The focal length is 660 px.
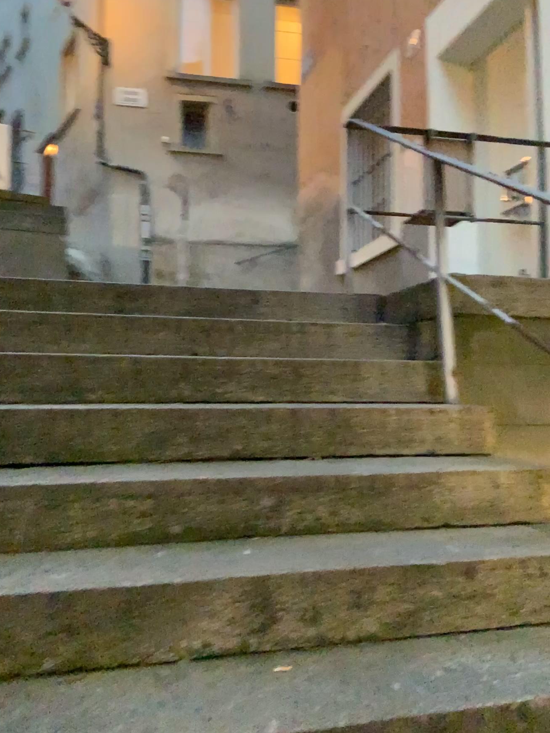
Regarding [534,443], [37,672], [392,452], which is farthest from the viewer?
[534,443]

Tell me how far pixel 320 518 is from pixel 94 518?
1.92 ft

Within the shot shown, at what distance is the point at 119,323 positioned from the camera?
2652 millimetres

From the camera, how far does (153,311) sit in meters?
2.80

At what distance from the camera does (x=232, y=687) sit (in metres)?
1.24

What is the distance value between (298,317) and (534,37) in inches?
88.0

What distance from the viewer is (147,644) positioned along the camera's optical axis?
1352 mm

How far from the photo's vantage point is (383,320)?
2.89 m

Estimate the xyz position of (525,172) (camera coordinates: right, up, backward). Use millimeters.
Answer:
(1404, 1088, -3698)

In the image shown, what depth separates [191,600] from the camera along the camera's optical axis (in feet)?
4.51

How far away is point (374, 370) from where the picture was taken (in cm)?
264

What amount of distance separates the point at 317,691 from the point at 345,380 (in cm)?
143

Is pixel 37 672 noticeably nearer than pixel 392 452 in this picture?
Yes

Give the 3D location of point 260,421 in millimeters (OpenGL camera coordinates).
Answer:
(-45, -173, -2102)

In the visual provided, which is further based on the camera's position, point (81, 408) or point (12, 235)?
point (12, 235)

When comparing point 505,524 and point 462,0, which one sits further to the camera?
point 462,0

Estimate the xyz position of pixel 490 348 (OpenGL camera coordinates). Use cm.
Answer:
(86, 7, -265)

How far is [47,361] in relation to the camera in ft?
7.56

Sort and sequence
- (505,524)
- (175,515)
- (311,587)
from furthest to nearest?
(505,524) > (175,515) > (311,587)

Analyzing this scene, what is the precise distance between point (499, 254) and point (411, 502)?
2999mm

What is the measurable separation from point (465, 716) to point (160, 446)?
1124 millimetres

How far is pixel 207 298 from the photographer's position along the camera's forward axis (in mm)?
2981

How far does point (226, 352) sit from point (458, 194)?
8.57 feet
